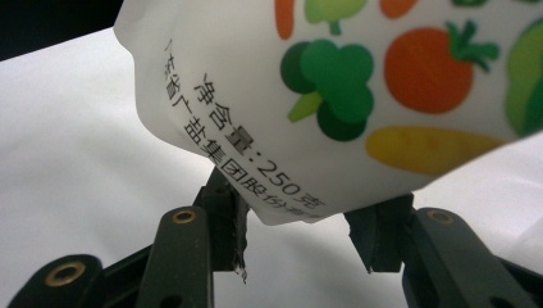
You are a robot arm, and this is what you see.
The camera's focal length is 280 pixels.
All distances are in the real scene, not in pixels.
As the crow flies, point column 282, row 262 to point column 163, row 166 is 10 cm.
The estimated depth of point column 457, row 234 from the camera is 6 cm.
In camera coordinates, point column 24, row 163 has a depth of 19 cm.
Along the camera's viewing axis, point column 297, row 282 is 12 cm out.
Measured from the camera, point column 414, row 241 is 7 cm away.
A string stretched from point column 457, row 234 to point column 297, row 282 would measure 8 cm.
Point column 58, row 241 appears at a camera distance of 14 cm.
